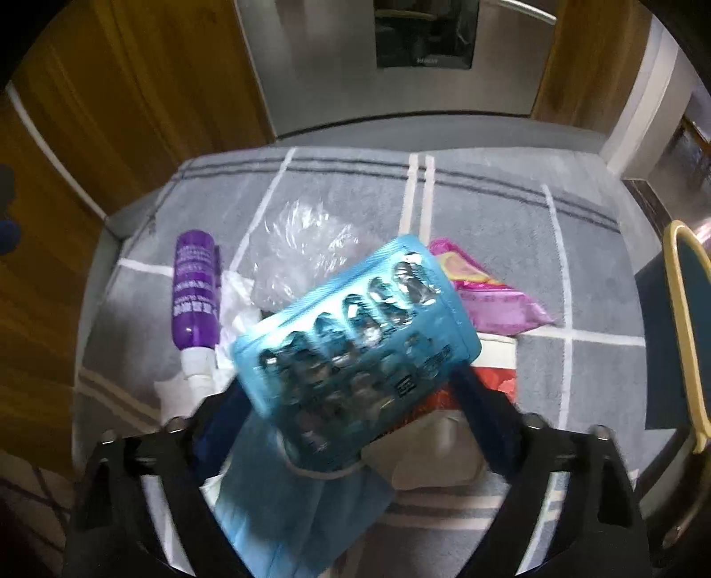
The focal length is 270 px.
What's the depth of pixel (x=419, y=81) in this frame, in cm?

39 cm

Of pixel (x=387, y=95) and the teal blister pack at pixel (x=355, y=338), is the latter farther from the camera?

Nope

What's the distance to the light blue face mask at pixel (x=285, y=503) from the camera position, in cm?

10 cm

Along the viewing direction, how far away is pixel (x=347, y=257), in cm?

13 cm

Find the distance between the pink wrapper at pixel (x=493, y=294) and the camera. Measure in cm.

12 cm

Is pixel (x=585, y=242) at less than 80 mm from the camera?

Nope

